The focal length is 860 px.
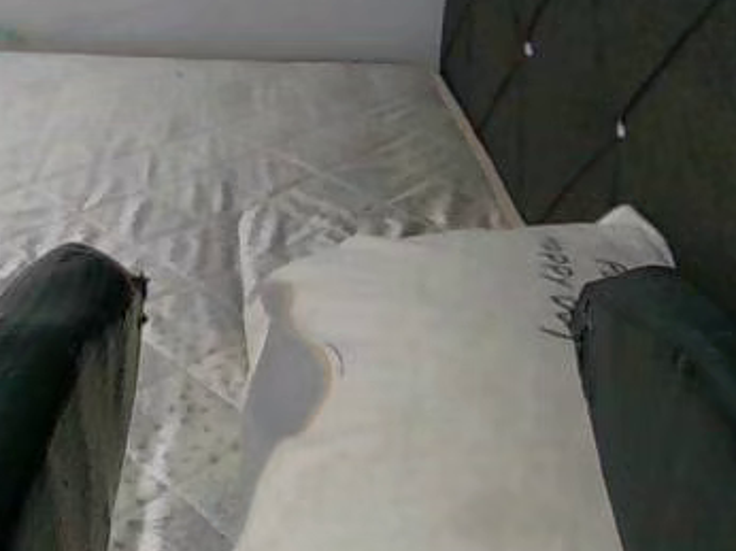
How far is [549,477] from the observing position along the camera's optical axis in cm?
41.6

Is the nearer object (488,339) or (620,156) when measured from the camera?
(488,339)

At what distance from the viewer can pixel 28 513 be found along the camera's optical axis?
6.2 centimetres

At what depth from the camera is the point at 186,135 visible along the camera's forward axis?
3.604ft

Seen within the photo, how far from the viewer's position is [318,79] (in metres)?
1.307

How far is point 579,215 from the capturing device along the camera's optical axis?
0.837 m

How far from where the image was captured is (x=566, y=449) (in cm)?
43.3

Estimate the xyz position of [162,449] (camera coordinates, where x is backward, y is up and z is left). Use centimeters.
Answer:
(-63.4, -12.9, 15.2)

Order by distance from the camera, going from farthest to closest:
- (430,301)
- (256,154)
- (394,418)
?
(256,154)
(430,301)
(394,418)

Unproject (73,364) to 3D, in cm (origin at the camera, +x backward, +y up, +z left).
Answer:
(-7.3, -0.8, 2.5)

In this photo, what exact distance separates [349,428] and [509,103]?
0.671 meters

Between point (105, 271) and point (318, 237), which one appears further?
point (318, 237)

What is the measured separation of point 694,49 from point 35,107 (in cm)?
84.8

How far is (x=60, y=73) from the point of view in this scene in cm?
125.5

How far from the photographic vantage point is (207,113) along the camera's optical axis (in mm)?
1165

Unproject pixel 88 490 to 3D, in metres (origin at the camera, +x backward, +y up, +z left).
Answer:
(-0.081, -0.020, 0.027)

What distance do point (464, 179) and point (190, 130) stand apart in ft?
1.173

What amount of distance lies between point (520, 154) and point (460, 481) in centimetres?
64.2

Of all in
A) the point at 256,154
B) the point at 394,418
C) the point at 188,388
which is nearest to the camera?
the point at 394,418

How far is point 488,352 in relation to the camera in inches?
19.61

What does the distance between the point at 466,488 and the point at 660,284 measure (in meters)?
0.332

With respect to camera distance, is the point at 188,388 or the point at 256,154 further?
the point at 256,154

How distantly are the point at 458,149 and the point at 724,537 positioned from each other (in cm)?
107.7
